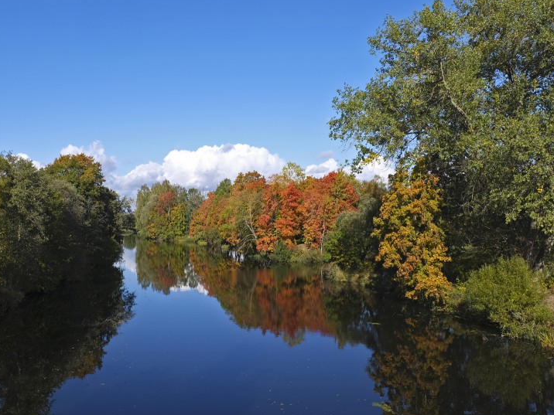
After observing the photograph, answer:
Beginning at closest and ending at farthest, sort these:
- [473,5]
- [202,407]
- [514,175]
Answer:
[202,407], [514,175], [473,5]

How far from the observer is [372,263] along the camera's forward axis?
1777 inches

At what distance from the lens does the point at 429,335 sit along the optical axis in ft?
87.0

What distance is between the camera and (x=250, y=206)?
229 ft

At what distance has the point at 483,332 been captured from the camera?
26.2 meters

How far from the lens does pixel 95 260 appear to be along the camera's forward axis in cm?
5692

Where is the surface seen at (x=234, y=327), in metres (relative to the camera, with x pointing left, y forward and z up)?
(2.69, 29.40, -7.60)

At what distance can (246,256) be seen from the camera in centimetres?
7181

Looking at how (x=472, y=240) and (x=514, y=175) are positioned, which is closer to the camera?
(x=514, y=175)

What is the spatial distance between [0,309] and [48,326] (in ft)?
15.7

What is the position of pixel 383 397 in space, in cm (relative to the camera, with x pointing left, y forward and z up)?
(-398, 1774, -716)

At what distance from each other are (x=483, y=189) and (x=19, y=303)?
32806 mm

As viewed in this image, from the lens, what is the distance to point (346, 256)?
4993 cm

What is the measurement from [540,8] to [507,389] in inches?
741

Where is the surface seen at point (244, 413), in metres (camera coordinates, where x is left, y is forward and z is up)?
(1.12, 15.99, -7.15)

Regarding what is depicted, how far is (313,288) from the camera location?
43719 mm

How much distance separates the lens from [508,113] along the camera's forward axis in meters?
27.1

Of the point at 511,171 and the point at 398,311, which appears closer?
the point at 511,171

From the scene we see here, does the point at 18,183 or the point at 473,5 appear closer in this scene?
the point at 473,5

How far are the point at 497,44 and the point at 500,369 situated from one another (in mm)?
17421

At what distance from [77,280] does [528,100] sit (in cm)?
4175

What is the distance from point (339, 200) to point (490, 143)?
124 ft

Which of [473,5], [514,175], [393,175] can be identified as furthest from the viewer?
[393,175]
